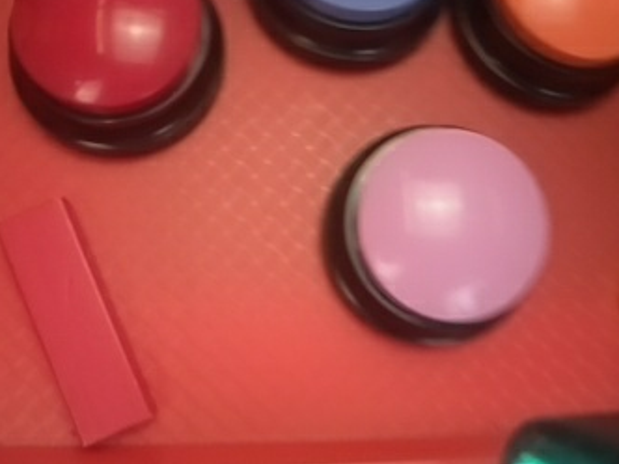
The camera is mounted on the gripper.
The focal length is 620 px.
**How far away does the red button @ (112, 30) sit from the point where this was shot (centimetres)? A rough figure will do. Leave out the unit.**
23

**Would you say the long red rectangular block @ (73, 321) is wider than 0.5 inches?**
Yes.

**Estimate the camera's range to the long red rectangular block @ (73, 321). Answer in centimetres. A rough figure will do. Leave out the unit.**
24

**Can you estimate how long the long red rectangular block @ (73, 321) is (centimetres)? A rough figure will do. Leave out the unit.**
10

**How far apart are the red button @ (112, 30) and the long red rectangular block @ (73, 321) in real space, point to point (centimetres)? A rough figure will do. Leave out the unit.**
11

